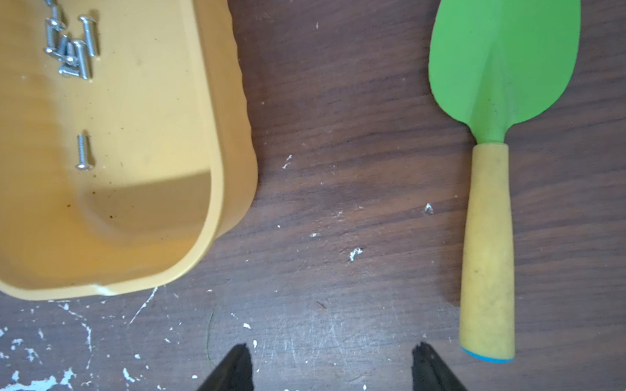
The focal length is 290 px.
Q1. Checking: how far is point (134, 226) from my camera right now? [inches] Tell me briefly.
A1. The camera is separated from point (134, 226) by 8.5in.

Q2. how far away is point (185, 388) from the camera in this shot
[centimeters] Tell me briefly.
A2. The range from the camera to point (185, 388) is 22.1cm.

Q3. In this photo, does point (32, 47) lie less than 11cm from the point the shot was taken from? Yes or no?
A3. No.

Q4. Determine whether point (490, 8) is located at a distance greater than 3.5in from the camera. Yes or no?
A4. Yes.

